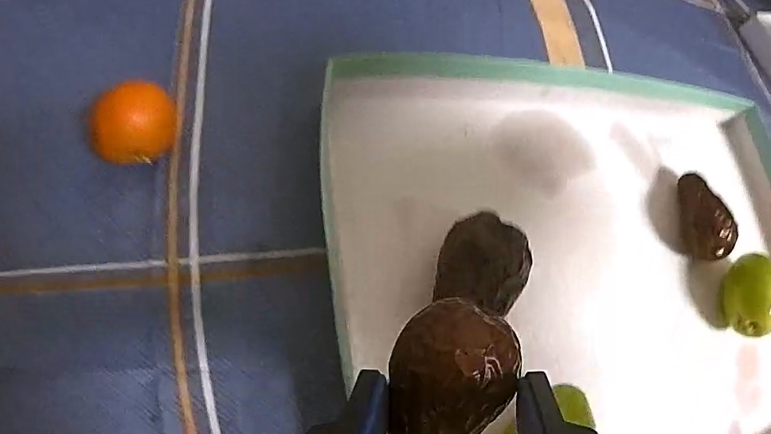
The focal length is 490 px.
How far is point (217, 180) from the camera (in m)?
0.194
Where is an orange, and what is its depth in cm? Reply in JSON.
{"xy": [135, 116], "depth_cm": 16.0}
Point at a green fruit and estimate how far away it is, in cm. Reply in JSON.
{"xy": [754, 289], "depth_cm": 22.3}
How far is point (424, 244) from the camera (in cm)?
21.0
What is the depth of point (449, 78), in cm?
22.3
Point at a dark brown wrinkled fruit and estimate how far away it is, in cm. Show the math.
Pixel: (458, 357)
Edge pixels: (400, 334), (489, 423)
Apparent span = √((489 − 400)² + (423 − 334)²) = 126 px
True span ≈ 3.1 cm
Distance from the camera = focal length × true span ÷ apparent span = 490 × 3.1 ÷ 126 = 12.1 cm
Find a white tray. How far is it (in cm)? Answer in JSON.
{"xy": [577, 156], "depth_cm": 25.3}
